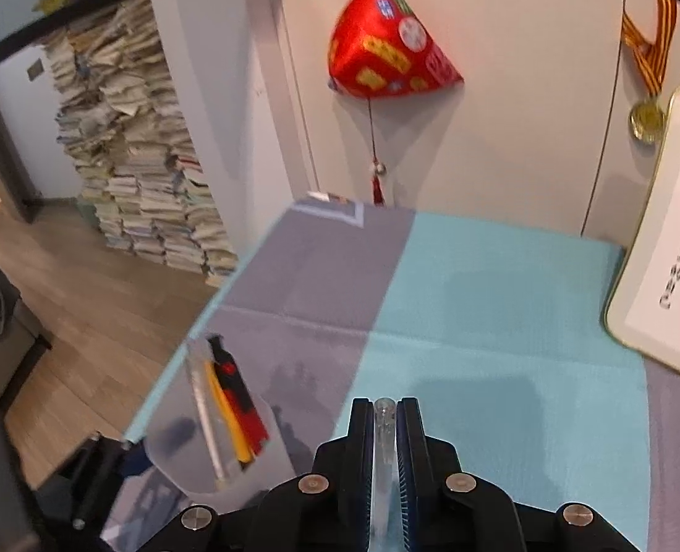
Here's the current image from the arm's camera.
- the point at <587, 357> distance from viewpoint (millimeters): 269
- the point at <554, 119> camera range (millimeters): 470
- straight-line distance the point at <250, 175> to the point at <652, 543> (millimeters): 814
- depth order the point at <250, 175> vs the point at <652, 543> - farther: point at <250, 175>
